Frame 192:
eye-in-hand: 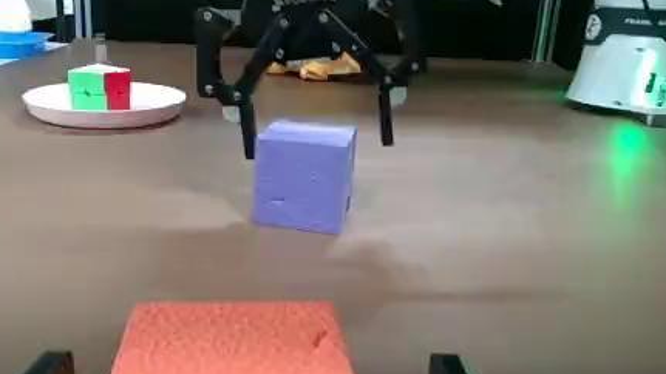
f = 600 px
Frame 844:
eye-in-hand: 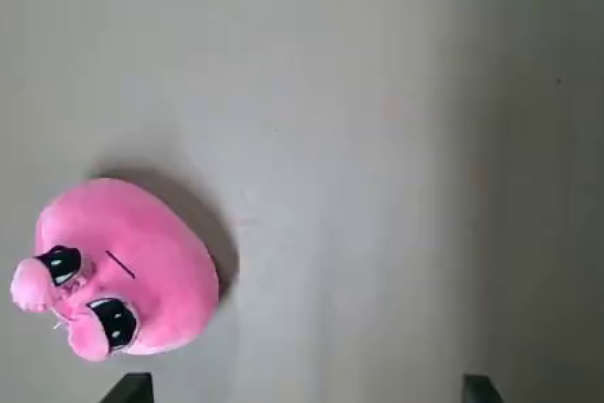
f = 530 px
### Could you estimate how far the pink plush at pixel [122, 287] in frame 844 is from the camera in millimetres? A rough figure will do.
It's about 470 mm away.

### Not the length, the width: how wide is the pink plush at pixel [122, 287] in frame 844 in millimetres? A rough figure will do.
Something like 195 mm.

